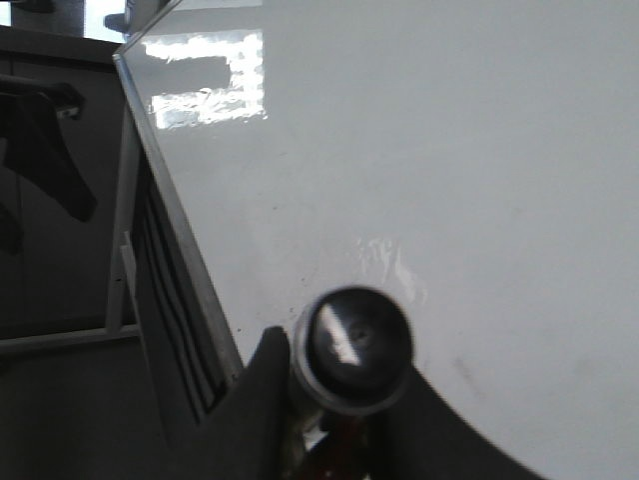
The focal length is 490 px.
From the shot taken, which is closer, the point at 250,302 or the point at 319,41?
the point at 250,302

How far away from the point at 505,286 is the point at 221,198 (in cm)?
30.9

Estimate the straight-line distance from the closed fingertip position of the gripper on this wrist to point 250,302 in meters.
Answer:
0.323

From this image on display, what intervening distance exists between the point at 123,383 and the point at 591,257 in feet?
4.119

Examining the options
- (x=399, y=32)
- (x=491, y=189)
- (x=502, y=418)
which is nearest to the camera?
(x=502, y=418)

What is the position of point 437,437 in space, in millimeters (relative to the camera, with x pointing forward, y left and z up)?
(70, -16, -29)

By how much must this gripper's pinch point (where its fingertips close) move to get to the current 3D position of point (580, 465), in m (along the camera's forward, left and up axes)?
(0.141, -0.134, -0.092)

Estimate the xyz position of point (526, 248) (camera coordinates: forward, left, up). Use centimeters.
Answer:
(32.2, -13.3, -1.2)

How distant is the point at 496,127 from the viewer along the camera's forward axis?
0.373 m

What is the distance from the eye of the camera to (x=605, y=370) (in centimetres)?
27.1

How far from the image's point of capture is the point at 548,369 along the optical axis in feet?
0.937

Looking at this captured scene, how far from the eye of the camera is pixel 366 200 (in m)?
0.412

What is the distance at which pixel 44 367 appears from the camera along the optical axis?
1.274 m

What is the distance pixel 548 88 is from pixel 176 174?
0.405 metres

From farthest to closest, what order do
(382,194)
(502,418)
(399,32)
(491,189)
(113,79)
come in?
1. (113,79)
2. (399,32)
3. (382,194)
4. (491,189)
5. (502,418)

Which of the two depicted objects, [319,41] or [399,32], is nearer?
[399,32]

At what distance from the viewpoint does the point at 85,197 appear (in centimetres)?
29.5

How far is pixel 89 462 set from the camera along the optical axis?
112.7cm

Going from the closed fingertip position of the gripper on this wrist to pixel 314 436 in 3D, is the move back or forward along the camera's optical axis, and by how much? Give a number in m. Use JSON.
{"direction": "back", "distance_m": 0.029}

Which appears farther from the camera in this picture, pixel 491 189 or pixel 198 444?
pixel 491 189

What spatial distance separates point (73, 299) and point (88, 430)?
316mm

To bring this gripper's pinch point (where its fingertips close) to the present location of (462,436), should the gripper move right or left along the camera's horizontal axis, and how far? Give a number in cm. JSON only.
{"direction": "right", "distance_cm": 1.9}

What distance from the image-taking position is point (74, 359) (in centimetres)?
130.5

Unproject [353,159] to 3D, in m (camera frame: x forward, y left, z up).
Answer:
(0.441, -0.028, 0.063)

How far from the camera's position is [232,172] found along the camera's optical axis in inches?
20.70

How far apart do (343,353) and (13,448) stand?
1.356 meters
